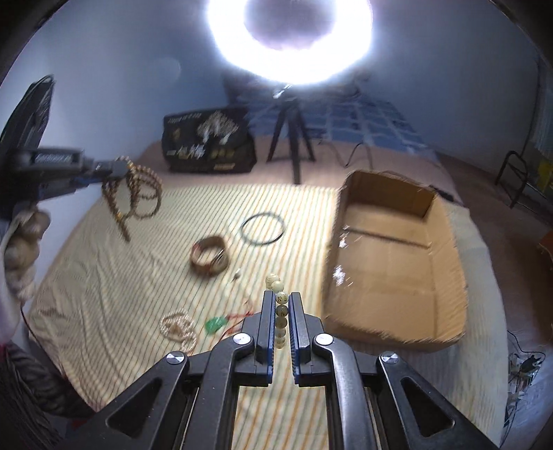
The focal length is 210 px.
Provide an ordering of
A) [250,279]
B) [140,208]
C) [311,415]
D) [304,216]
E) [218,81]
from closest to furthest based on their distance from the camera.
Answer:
[311,415], [250,279], [304,216], [140,208], [218,81]

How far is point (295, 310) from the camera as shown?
0.321 ft

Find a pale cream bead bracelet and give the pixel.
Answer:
(280, 312)

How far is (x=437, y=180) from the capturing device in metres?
0.446

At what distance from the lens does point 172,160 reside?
483 millimetres

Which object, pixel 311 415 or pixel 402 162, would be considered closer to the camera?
pixel 311 415

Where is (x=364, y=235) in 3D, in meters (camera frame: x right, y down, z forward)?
(0.136, 0.016, 0.311)

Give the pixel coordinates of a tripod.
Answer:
[292,145]

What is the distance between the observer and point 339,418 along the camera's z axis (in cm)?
3.7

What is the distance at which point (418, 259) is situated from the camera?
0.273 metres

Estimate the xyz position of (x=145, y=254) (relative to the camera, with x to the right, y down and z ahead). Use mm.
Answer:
(-227, 46, 318)

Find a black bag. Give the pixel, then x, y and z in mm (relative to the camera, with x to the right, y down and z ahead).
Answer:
(210, 143), at (-150, -187, 447)

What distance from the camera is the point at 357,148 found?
55.4 centimetres

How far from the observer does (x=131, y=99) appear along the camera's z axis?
0.507 m

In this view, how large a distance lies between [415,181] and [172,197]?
564 mm

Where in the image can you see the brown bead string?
(135,193)

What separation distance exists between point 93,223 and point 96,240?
8.0 centimetres

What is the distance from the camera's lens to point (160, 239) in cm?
34.1

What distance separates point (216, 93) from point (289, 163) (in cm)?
83.7

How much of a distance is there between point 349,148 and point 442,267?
421 mm

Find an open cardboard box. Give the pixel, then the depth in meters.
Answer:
(397, 256), 0.280 meters

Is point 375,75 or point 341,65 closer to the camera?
point 341,65

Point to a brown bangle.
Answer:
(209, 259)
